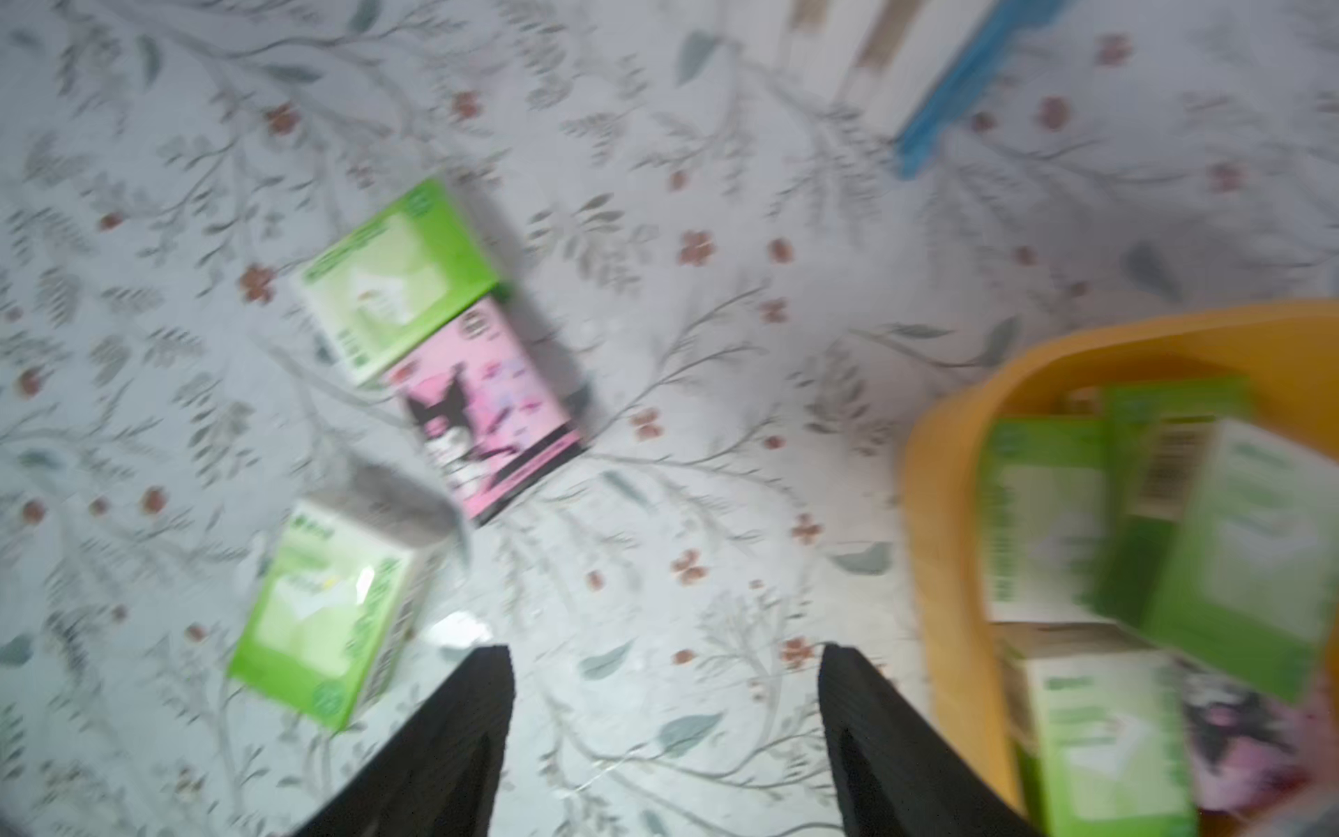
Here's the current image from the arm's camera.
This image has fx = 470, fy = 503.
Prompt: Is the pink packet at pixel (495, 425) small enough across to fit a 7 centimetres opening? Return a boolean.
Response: True

